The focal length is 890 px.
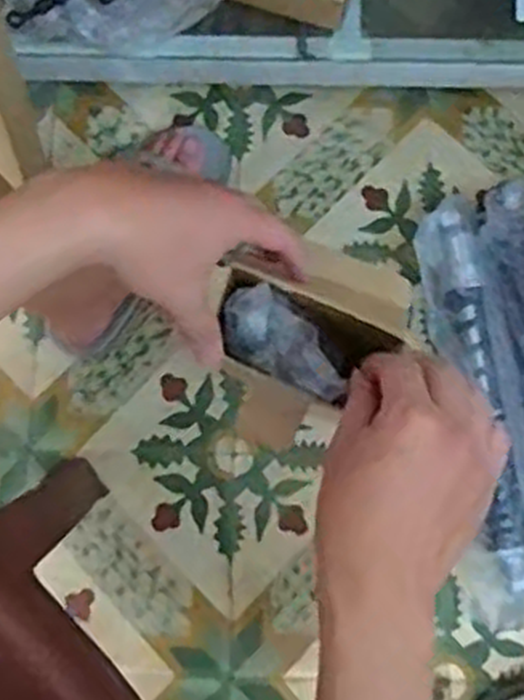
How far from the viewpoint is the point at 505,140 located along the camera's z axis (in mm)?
927

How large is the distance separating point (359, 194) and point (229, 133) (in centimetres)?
15.6

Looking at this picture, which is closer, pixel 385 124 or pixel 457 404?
pixel 457 404

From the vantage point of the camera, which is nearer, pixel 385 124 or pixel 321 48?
pixel 321 48

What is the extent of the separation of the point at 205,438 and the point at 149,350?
10.5 centimetres

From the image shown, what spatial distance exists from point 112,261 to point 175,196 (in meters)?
0.044

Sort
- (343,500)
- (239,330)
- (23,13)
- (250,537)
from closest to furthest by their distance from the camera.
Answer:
1. (343,500)
2. (239,330)
3. (23,13)
4. (250,537)

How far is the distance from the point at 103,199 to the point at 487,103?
0.633m

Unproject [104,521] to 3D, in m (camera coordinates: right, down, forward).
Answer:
(-0.151, 0.161, 0.881)

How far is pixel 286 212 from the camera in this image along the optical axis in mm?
928

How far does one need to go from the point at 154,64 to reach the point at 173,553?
47.3 centimetres

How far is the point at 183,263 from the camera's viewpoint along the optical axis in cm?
45.4

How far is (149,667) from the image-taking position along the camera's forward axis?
2.832 feet

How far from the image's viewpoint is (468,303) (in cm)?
85.4

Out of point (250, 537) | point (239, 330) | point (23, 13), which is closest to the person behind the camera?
point (239, 330)

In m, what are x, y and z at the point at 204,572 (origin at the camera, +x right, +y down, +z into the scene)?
(-0.055, 0.207, 0.875)

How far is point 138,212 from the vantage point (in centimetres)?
42.1

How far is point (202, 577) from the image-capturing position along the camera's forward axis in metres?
0.875

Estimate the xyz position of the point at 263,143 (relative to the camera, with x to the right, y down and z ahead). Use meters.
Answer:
(0.002, -0.220, 0.929)

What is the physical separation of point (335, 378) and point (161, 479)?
0.401 m

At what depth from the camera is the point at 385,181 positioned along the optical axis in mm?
924

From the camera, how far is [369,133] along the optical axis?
93.4 cm

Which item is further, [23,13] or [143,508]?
[143,508]
